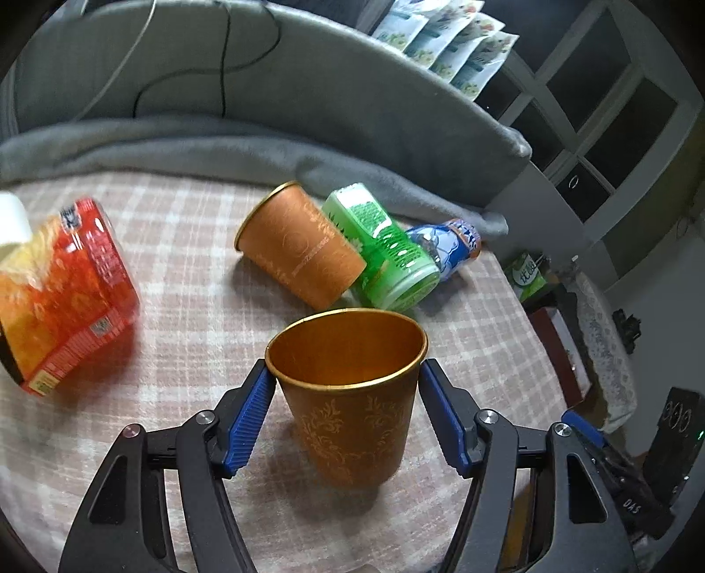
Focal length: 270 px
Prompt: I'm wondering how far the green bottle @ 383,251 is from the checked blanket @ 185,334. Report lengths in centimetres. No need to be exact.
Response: Just about 16 centimetres.

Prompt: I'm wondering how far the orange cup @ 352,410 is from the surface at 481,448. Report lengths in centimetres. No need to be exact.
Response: Just about 5 centimetres.

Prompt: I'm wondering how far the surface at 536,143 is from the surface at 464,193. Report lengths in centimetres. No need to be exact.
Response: Just about 140 centimetres.

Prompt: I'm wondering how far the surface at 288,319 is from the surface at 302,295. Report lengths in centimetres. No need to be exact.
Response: Just about 2 centimetres.

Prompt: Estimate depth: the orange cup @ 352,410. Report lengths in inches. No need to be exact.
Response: Looks like 4 inches.

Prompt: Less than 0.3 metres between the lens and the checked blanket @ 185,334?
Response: yes

